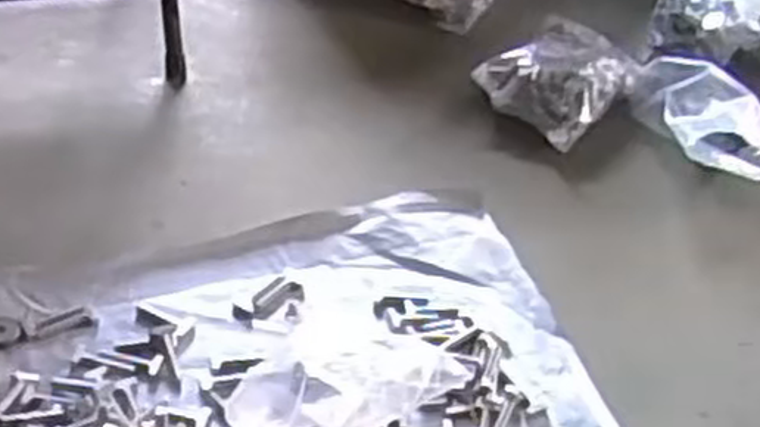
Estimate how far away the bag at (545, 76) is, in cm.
124.0
